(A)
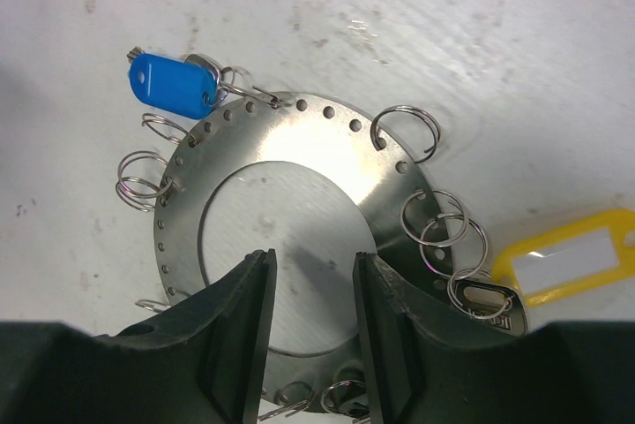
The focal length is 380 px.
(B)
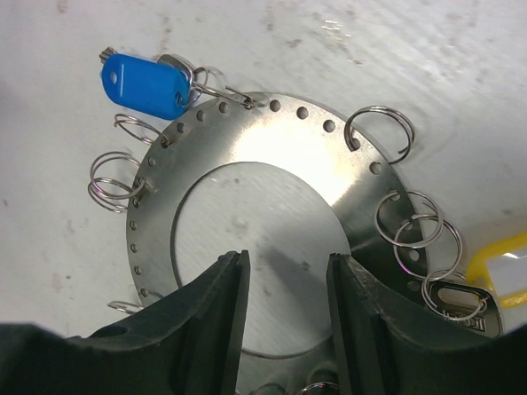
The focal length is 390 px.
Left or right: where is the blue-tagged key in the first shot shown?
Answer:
left
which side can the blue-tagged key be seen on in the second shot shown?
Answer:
left
